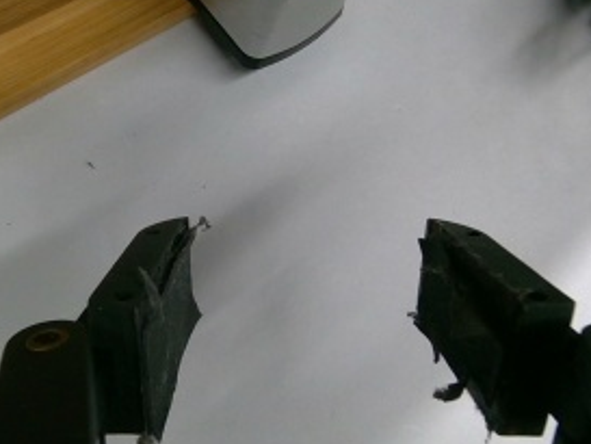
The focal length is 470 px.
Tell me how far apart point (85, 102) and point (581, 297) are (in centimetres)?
22.3

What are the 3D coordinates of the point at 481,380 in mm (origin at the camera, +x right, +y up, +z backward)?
(32, -27, -82)

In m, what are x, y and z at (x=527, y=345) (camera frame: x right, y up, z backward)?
(0.036, -0.019, -0.075)

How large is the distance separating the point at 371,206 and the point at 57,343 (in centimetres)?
14.3

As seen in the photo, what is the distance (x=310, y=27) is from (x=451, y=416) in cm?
15.8

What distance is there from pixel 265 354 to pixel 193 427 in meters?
0.034

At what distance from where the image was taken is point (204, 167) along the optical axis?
0.173m

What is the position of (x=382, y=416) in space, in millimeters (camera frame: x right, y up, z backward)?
(32, -73, -177)

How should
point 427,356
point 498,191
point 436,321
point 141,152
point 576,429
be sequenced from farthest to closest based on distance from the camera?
point 498,191 > point 427,356 > point 141,152 > point 436,321 > point 576,429

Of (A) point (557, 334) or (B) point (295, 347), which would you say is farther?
(B) point (295, 347)

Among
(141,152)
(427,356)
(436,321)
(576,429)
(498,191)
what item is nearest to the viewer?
(576,429)

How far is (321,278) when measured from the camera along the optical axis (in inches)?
7.07

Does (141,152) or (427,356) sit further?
(427,356)

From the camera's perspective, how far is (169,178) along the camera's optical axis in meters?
0.168

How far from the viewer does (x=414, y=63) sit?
21.1 centimetres

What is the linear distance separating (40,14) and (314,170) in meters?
0.114

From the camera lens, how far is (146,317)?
7.3cm

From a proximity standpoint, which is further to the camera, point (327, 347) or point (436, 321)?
point (327, 347)

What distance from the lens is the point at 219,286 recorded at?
0.167m

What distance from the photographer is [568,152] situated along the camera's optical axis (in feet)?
0.754

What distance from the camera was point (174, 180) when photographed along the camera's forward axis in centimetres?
16.9

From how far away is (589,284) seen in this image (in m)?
0.219

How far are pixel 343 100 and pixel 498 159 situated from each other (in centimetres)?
7.7
